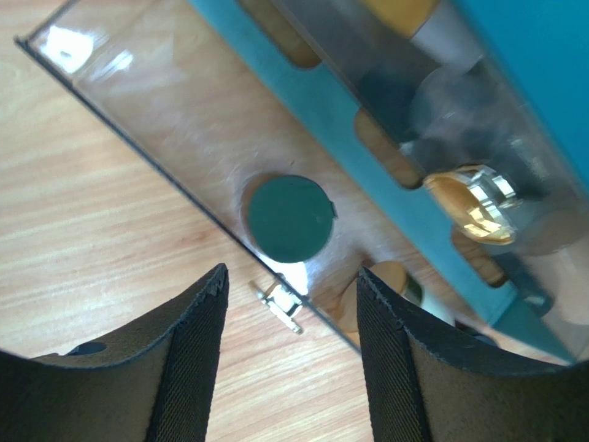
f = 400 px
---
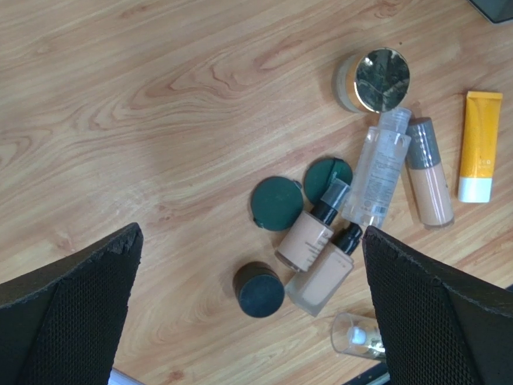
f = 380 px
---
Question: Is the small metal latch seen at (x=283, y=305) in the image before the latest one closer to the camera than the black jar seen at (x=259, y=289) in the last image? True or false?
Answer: true

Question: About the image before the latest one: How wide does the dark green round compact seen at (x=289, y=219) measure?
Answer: 2.2 inches

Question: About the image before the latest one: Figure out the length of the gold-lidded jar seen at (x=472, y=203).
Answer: 1.4 inches

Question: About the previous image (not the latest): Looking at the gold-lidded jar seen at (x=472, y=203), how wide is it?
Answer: 1.0 inches

